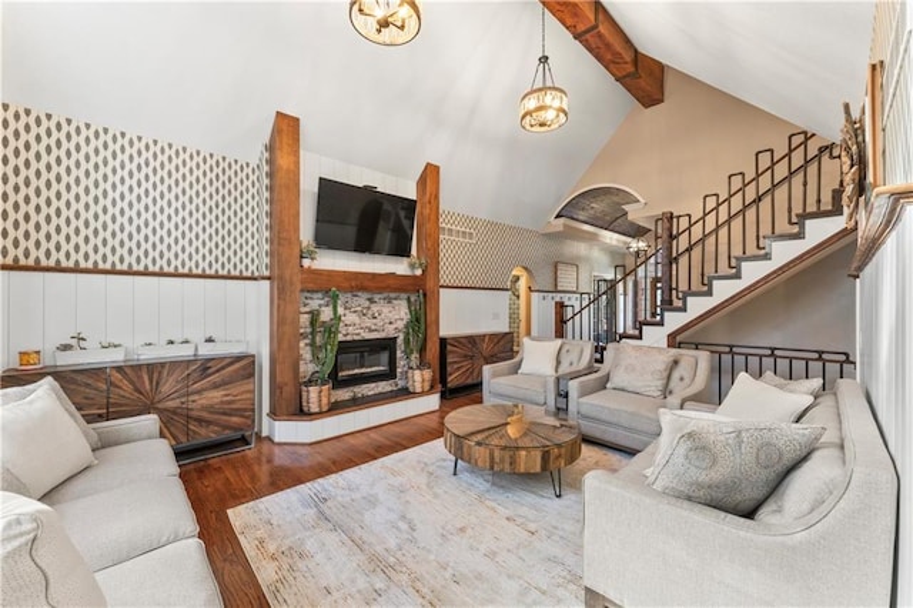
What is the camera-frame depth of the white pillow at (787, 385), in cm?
222.1
